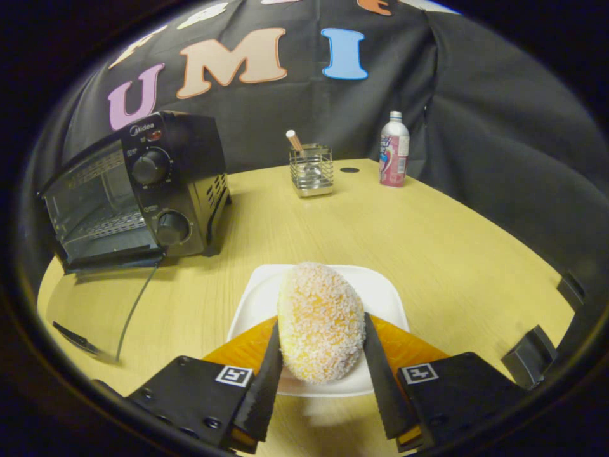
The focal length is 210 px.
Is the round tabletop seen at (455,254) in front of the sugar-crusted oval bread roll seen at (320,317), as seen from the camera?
no
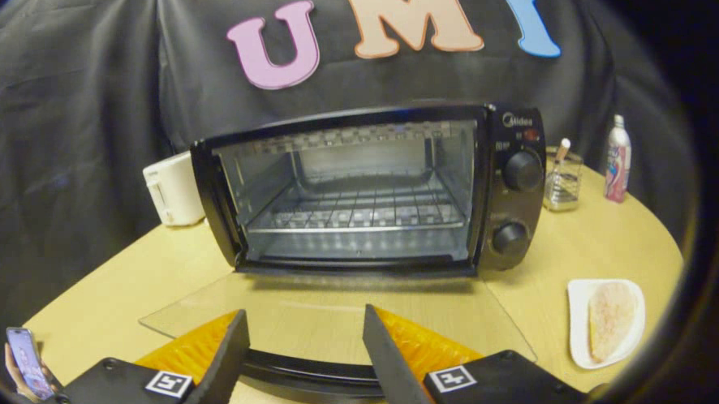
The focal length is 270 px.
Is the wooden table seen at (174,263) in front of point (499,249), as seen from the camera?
no
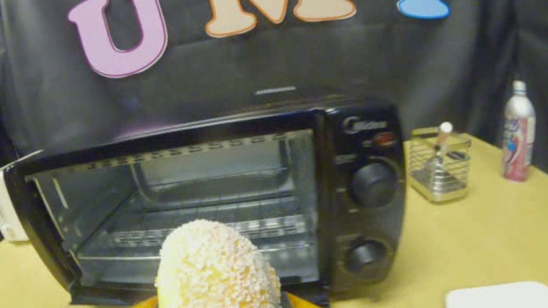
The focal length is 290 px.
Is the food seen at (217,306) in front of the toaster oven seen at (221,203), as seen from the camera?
yes
